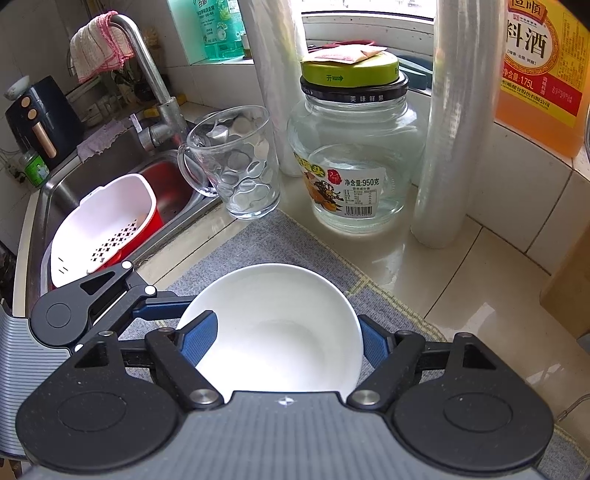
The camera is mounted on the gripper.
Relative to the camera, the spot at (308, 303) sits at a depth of 15 cm.
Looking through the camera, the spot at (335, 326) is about 14 cm away.
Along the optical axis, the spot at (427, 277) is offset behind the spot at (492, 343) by 5 cm.
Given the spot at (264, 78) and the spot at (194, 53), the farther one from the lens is the spot at (194, 53).
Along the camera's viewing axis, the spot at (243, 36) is 34 cm out.
